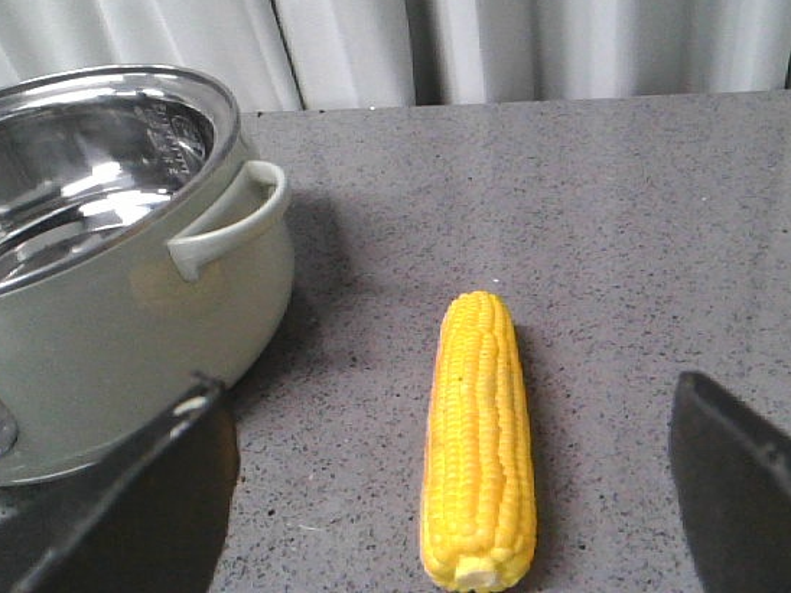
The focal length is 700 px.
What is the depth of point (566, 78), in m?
0.66
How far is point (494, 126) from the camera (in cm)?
63.0
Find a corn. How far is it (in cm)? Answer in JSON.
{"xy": [478, 520], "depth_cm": 28.0}
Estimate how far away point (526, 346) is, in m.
0.41
